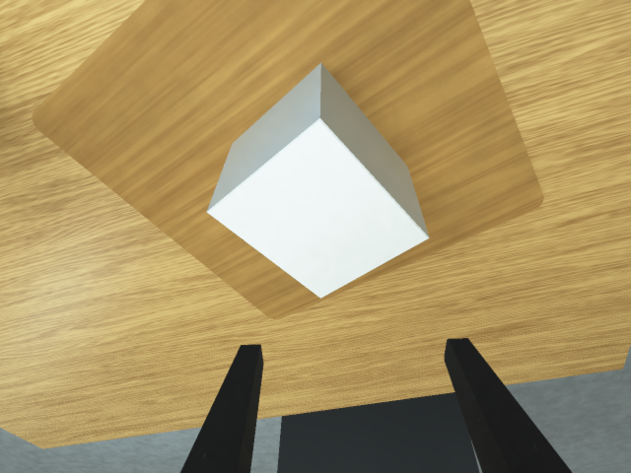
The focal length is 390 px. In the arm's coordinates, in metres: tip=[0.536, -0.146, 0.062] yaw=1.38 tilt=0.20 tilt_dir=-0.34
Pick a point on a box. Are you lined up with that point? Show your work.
Box: at (318, 188)
Where the gripper would land: (342, 180)
Gap right in the image ≈ -0.013 m
Gap up in the image ≈ -0.006 m
Image right, in the arm's axes = (cos(yaw), sin(yaw)) = (cos(1.38), sin(1.38)) = (0.190, 0.982)
Image up, in the arm's axes = (-sin(yaw), cos(yaw)) = (-0.982, 0.190)
Move = gap right × image right + gap up × image up = -0.013 × (0.190, 0.982) + (-0.006) × (-0.982, 0.190) = (0.003, -0.014) m
Target = tip + move = (0.536, -0.146) + (0.003, -0.014) = (0.539, -0.160) m
Distance to move = √(0.003² + (-0.014)²) = 0.014 m
Lined up (within 0.02 m)? 0.014 < 0.02, so yes
